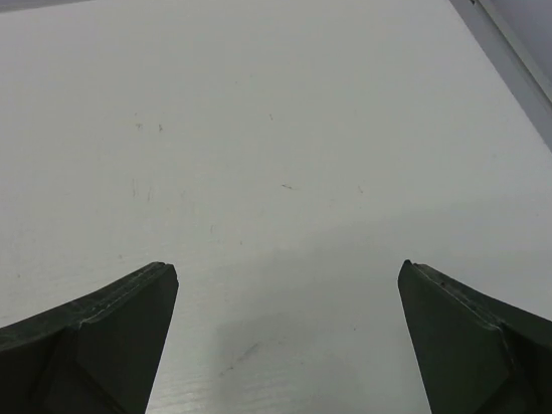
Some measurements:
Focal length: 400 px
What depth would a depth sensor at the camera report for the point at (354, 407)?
~18.4 cm
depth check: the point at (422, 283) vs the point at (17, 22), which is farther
The point at (17, 22)
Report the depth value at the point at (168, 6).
~36.0 cm
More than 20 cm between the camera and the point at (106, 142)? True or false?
True
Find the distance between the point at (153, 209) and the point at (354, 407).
~16.1 cm
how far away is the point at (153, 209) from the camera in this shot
~24.8 cm
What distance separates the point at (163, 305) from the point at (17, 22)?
~35.0 cm
